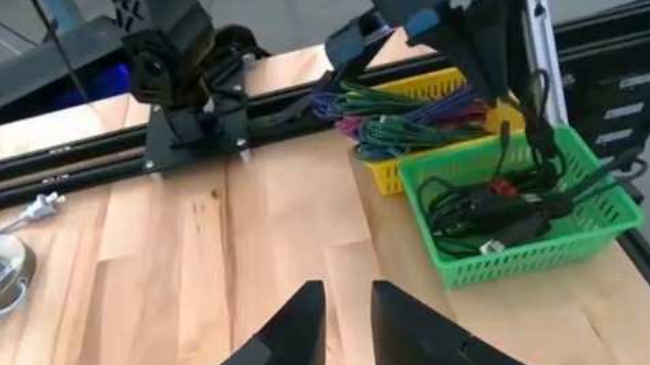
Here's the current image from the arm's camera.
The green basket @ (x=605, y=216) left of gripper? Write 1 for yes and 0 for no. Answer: 0
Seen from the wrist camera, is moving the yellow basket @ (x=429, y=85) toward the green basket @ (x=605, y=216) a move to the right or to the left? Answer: Right.
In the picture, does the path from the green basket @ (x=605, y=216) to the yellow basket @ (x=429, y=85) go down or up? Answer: Up.
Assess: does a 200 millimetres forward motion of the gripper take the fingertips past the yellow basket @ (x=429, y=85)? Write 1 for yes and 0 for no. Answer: 0
